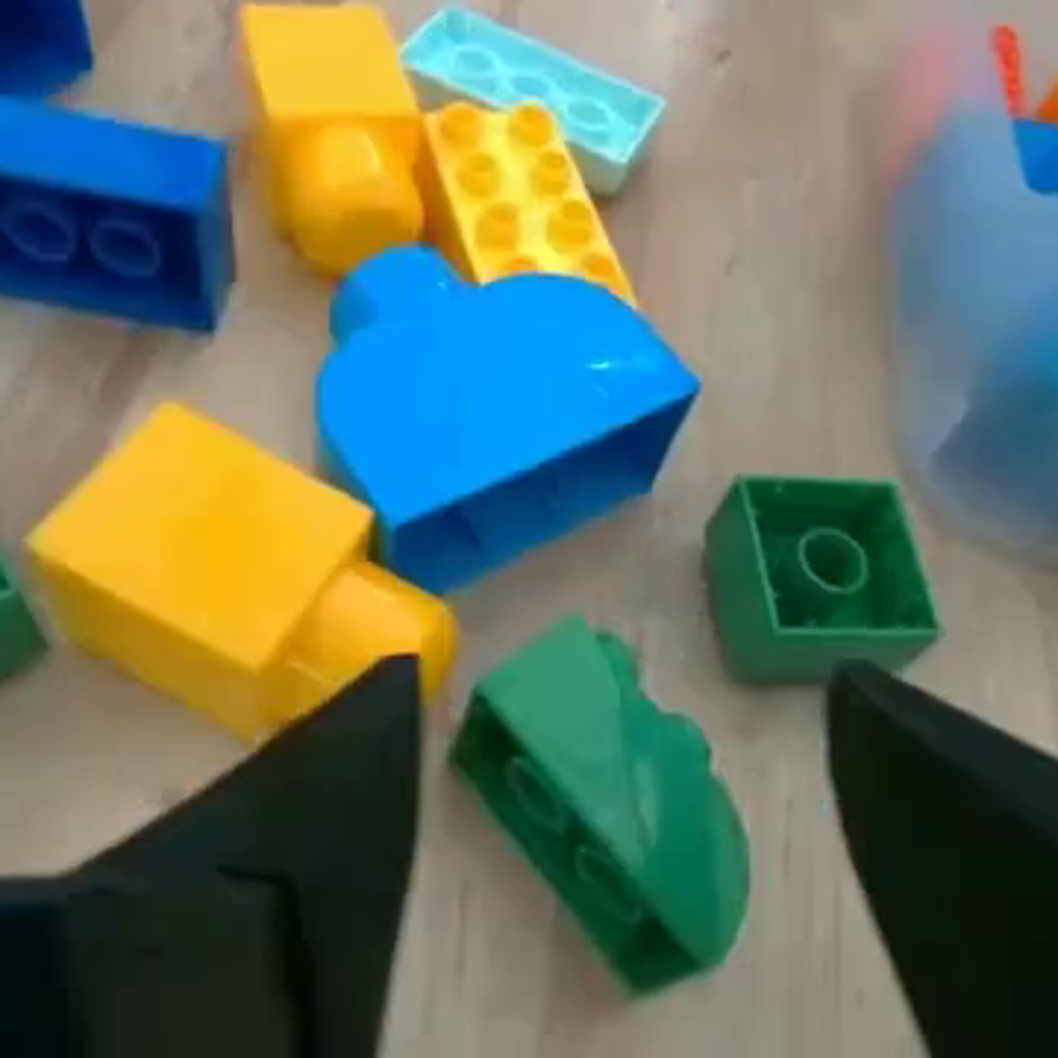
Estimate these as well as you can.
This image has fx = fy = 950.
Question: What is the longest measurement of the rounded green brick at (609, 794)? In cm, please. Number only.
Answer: 4.8

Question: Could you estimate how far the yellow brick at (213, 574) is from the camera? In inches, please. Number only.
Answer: 5.2

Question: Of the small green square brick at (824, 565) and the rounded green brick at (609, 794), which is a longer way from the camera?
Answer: small green square brick

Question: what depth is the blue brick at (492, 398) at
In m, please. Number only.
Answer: 0.154

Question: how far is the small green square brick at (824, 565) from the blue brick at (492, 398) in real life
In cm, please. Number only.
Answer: 6.6

